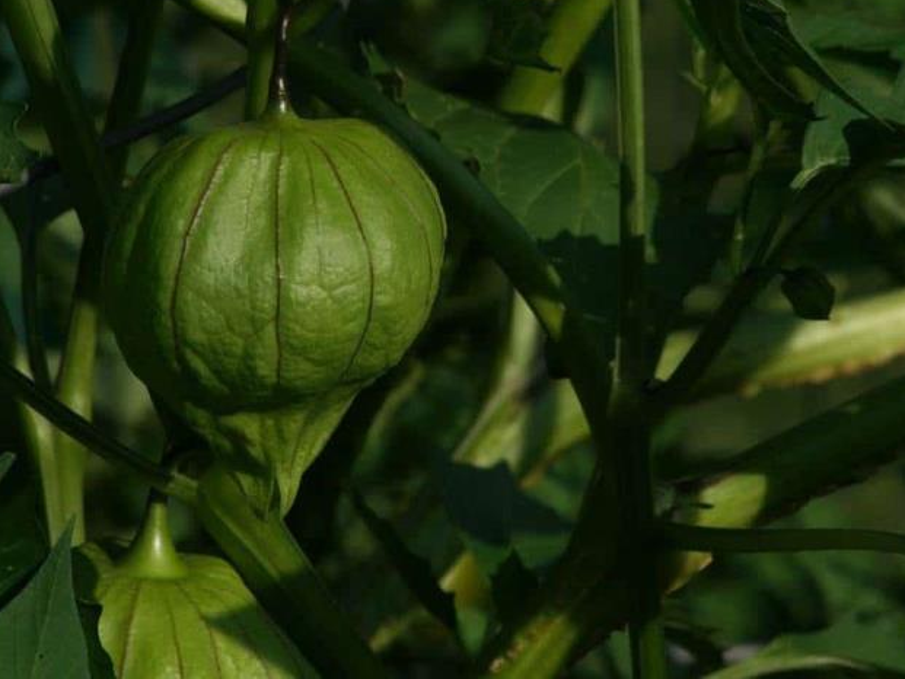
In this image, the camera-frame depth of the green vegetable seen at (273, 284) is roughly 0.371 meters.
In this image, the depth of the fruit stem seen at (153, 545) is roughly 0.417 meters.
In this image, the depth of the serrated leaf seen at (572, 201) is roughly 0.483 meters.
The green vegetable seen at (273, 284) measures 0.041 meters across.
